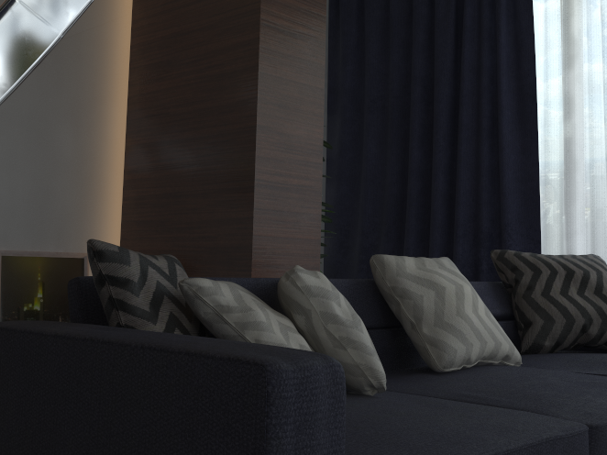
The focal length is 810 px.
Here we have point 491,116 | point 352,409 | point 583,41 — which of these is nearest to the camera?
point 352,409

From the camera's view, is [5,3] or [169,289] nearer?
[5,3]

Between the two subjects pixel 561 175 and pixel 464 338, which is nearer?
pixel 464 338

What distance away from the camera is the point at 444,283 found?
108 inches

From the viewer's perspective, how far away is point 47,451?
163cm

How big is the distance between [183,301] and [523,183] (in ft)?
10.0

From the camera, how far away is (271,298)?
7.96 feet

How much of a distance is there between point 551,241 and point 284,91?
69.9 inches

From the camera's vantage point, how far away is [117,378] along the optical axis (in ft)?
4.87

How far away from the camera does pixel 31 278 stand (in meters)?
4.15

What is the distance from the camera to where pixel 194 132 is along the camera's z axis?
402cm

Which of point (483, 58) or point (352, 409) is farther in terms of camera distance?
point (483, 58)

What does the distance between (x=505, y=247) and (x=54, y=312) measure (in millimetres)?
2468

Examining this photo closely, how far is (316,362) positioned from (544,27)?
151 inches

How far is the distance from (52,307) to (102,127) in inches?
39.6

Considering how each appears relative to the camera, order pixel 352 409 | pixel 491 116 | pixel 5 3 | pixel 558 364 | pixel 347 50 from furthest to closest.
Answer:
1. pixel 347 50
2. pixel 491 116
3. pixel 558 364
4. pixel 352 409
5. pixel 5 3

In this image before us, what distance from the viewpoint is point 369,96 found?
17.5 feet

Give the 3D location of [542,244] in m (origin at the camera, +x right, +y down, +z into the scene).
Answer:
(1.35, 0.10, 4.54)

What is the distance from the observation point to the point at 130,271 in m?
1.82

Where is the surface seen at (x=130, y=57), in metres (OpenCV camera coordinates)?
(-0.95, -0.94, 4.45)

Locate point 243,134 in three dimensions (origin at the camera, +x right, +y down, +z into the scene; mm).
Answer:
(-279, -435, 3770)

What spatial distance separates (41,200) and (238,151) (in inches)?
45.0

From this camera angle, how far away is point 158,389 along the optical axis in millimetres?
1401
